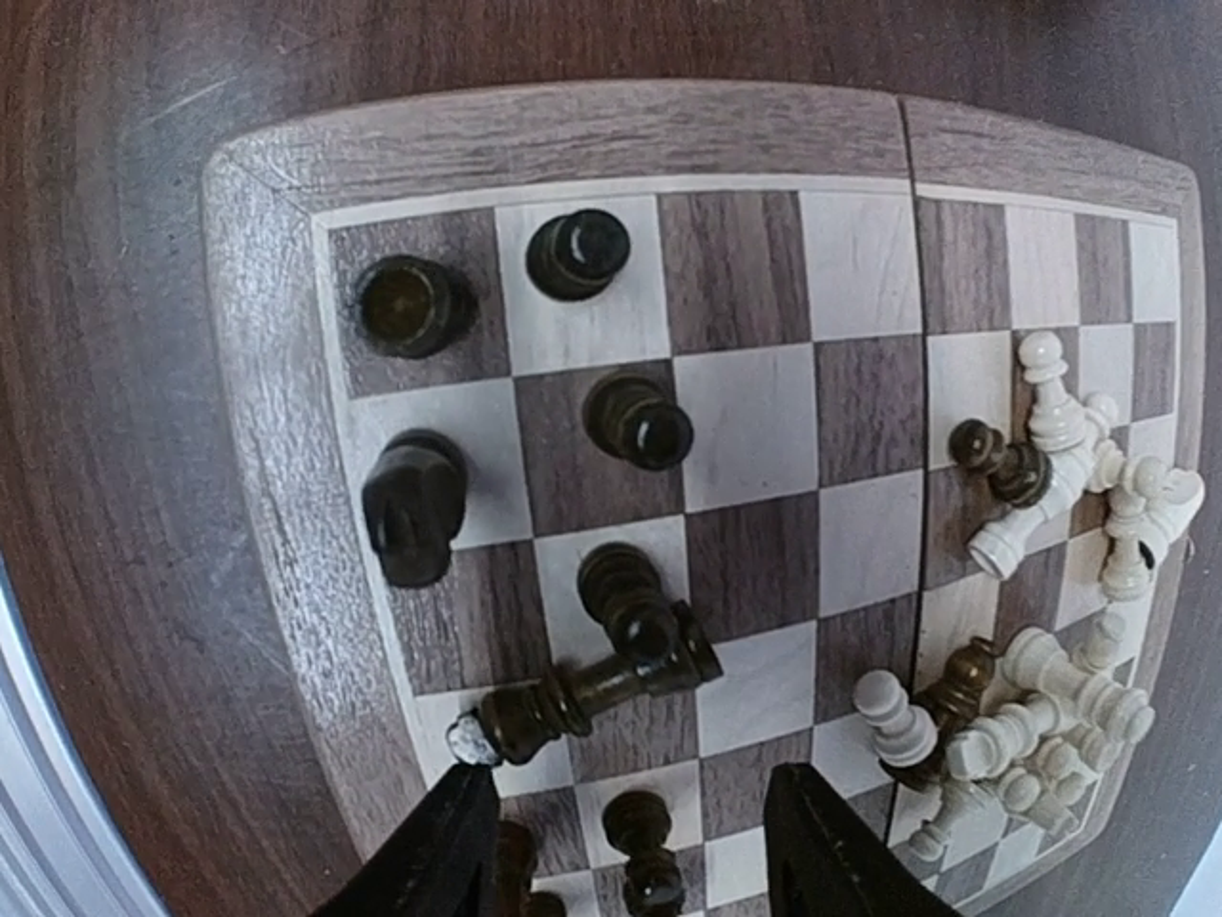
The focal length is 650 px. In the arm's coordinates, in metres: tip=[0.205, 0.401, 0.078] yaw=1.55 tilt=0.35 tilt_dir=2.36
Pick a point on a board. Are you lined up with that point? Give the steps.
Board: at (842, 268)
Where the gripper would land: (598, 720)
Gap right in the picture ~ 0.055 m
Gap up in the picture ~ 0.084 m
Picture right, in the arm's axes = (cos(yaw), sin(yaw)) = (cos(1.55), sin(1.55)) = (0.021, 1.000)
Picture up, in the arm's axes = (-sin(yaw), cos(yaw)) = (-1.000, 0.021)
Move = gap right * picture right + gap up * picture up = 0.055 * (0.021, 1.000) + 0.084 * (-1.000, 0.021) = (-0.083, 0.057) m
Goal = tip + move = (0.205, 0.401) + (-0.083, 0.057) = (0.122, 0.458) m
Length of the move = sqrt((-0.083)**2 + 0.057**2) = 0.101 m
Lined up (within 0.02 m)? 0.101 >= 0.02, so no
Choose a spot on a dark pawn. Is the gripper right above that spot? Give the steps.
Dark pawn: at (1020, 469)
Where the gripper would land: (598, 720)
Gap right in the picture ~ 0.099 m
Gap up in the picture ~ 0.042 m
Picture right, in the arm's axes = (cos(yaw), sin(yaw)) = (cos(1.55), sin(1.55)) = (0.021, 1.000)
Picture up, in the arm's axes = (-sin(yaw), cos(yaw)) = (-1.000, 0.021)
Move = gap right * picture right + gap up * picture up = 0.099 * (0.021, 1.000) + 0.042 * (-1.000, 0.021) = (-0.040, 0.100) m
Goal = tip + move = (0.205, 0.401) + (-0.040, 0.100) = (0.165, 0.501) m
Length of the move = sqrt((-0.040)**2 + 0.100**2) = 0.108 m
Lined up (within 0.02 m)? 0.108 >= 0.02, so no
